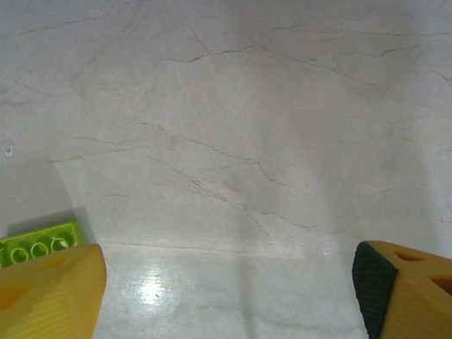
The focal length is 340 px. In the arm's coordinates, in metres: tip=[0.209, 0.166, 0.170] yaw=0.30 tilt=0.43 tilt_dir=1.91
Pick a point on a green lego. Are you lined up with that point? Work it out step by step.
Green lego: at (37, 241)
Spot straight below the gripper: (232, 175)
Error right in the picture ≈ -0.149 m
Error up in the picture ≈ -0.047 m
Picture right, in the arm's axes = (cos(yaw), sin(yaw)) = (cos(0.30), sin(0.30)) = (0.955, 0.296)
Picture up, in the arm's axes = (-sin(yaw), cos(yaw)) = (-0.296, 0.955)
Move = error right × picture right + error up × picture up = -0.149 × (0.955, 0.296) + (-0.047) × (-0.296, 0.955) = (-0.128, -0.089) m
Target = tip + move = (0.209, 0.166) + (-0.128, -0.089) = (0.081, 0.077) m
Distance to move = √((-0.128)² + (-0.089)²) = 0.156 m
Lined up (within 0.02 m)? 0.156 ≥ 0.02, so no
